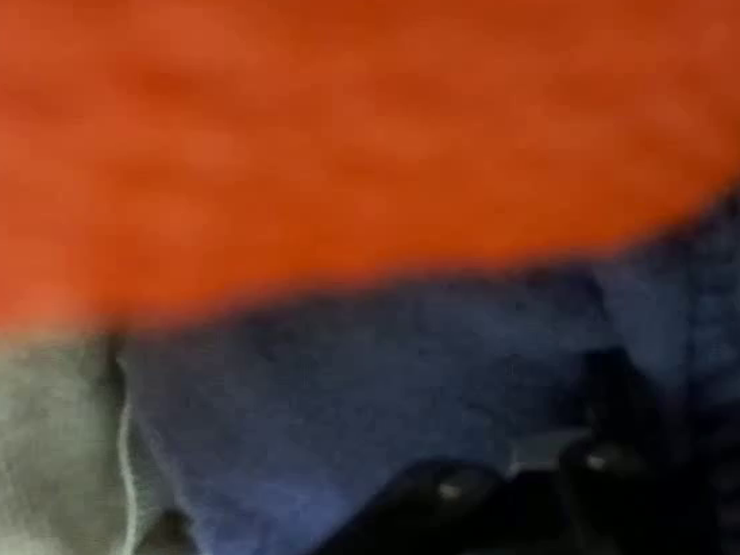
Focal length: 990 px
Which one is more in the foreground, the point at column 523, row 251 or the point at column 58, row 394?
(A) the point at column 58, row 394
(B) the point at column 523, row 251
Answer: B
Which one is more in the foreground, the point at column 38, row 513 or the point at column 724, row 336?
(A) the point at column 724, row 336
(B) the point at column 38, row 513
Answer: A
Which one is more in the foreground, the point at column 413, row 474 or the point at column 143, row 503?
(A) the point at column 413, row 474
(B) the point at column 143, row 503
Answer: A
Check: the point at column 415, row 411 nearer than 9.3 cm to camera?
(A) Yes
(B) No
Answer: B
